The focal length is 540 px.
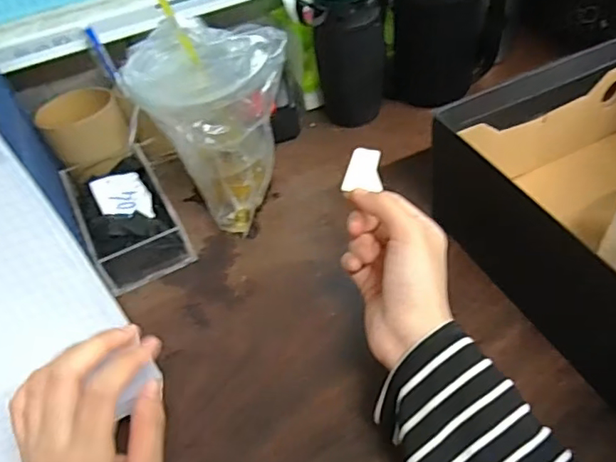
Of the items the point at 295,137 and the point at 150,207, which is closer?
the point at 150,207

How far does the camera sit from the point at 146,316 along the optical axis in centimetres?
48.3

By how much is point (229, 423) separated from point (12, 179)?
21.4 cm

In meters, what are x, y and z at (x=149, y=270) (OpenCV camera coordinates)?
(-0.141, 0.037, 0.507)

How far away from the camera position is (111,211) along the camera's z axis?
0.53m

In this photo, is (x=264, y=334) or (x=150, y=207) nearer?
(x=264, y=334)

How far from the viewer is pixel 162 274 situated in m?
0.51

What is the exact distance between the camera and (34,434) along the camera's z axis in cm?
30.7

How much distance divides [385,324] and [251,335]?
0.501 ft

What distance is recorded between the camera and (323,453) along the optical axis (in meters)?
0.37

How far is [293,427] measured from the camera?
0.39 meters

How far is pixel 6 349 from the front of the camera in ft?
1.21

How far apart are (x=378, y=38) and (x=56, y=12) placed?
0.31 m

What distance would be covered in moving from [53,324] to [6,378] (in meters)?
0.05

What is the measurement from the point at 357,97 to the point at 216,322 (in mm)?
291

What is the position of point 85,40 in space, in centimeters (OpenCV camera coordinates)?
(-21.2, -18.2, 56.6)

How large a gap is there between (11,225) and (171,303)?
0.18 metres

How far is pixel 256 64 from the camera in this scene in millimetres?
444

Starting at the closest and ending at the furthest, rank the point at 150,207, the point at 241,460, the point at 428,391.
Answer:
1. the point at 428,391
2. the point at 241,460
3. the point at 150,207

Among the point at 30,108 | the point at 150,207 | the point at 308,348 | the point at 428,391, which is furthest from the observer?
the point at 30,108

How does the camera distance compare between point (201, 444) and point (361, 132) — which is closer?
point (201, 444)

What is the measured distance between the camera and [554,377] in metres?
0.38

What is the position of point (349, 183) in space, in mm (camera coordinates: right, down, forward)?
(30, -32, 380)
